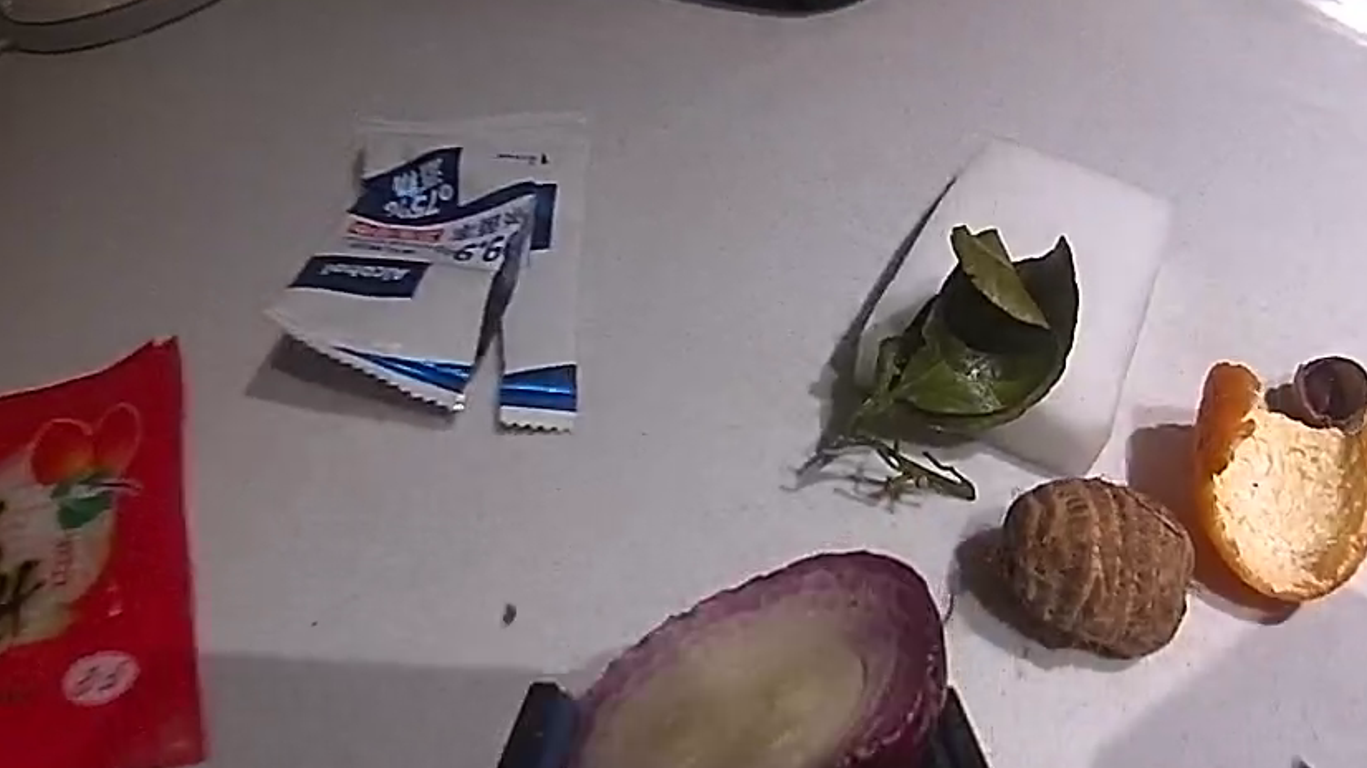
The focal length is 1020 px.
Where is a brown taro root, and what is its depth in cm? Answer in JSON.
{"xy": [1096, 588], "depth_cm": 18.9}
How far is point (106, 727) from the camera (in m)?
0.178
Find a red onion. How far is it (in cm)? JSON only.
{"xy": [757, 712], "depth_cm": 10.8}
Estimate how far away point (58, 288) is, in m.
0.255
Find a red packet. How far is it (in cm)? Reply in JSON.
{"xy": [37, 588], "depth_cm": 19.4}
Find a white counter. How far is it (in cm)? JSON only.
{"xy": [591, 67], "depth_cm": 33.1}
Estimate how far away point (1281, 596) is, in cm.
20.6
